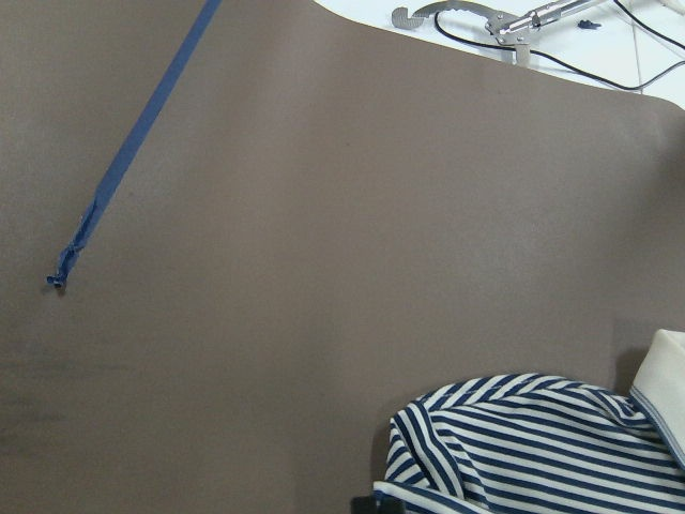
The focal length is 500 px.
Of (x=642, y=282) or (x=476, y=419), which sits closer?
(x=476, y=419)

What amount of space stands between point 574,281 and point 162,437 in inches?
9.20

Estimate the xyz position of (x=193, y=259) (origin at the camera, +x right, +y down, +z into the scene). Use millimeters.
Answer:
(-79, 0, 262)

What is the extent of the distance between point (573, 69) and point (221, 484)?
54.4 cm

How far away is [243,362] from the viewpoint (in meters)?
0.240

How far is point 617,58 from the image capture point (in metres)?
0.566

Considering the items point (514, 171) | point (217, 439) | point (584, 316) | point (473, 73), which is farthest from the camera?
point (473, 73)

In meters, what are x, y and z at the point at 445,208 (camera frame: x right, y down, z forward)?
(0.062, -0.031, 0.300)

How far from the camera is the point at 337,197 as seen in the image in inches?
11.53

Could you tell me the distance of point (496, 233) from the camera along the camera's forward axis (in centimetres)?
29.6

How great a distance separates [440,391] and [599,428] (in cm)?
8.1

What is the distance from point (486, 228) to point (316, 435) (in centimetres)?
15.5

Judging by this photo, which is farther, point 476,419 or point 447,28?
point 447,28

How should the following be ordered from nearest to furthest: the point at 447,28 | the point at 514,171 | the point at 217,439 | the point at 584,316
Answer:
the point at 217,439 < the point at 584,316 < the point at 514,171 < the point at 447,28

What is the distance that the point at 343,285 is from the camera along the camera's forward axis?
0.875 ft

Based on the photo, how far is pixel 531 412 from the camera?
0.804 feet

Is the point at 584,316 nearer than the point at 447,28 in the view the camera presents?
Yes

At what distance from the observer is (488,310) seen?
0.271 meters

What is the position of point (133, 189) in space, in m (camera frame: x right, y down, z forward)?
(-0.117, -0.039, 0.277)

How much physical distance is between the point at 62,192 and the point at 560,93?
0.335m

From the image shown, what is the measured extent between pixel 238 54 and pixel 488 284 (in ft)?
0.732

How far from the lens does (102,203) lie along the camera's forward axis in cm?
27.0

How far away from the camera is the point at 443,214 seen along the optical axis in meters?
0.297
